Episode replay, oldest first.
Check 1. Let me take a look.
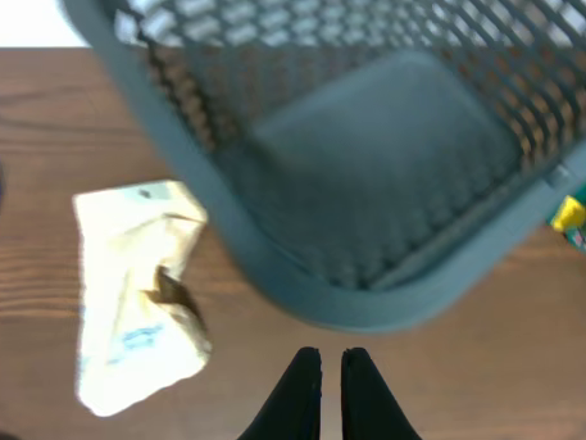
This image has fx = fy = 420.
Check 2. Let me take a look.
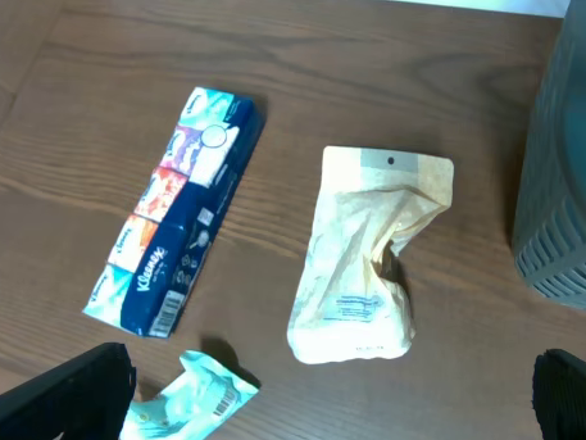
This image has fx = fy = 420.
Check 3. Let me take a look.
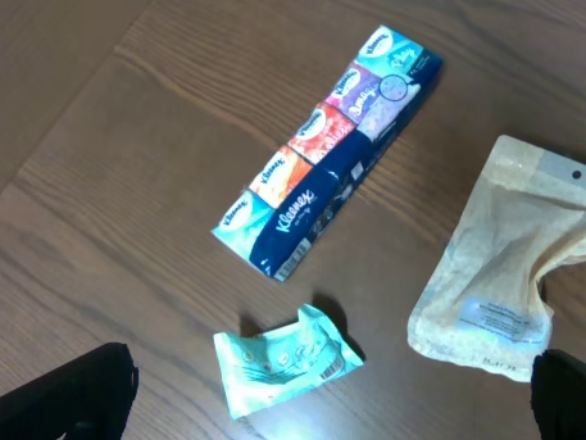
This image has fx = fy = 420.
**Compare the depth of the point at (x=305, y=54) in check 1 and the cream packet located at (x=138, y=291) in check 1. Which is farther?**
the point at (x=305, y=54) in check 1

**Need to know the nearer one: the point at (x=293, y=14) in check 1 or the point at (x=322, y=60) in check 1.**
the point at (x=293, y=14) in check 1

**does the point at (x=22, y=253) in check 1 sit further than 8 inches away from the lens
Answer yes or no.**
yes

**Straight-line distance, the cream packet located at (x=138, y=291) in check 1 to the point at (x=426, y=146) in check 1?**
14.3 inches

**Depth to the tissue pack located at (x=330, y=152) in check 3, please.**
15.0 inches

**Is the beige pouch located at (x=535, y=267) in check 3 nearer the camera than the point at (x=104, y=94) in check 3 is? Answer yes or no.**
yes

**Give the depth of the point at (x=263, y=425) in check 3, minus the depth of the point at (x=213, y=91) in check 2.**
-3.1 inches

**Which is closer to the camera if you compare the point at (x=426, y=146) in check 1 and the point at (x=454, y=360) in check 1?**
the point at (x=454, y=360) in check 1

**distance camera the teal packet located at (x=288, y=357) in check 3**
14.9 inches

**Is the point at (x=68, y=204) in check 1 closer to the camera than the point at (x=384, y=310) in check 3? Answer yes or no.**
no

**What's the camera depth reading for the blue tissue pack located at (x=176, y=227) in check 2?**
16.7 inches

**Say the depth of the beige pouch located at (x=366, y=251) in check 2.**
15.1 inches

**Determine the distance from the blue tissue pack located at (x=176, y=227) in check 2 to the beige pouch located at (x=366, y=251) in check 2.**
7.4 inches

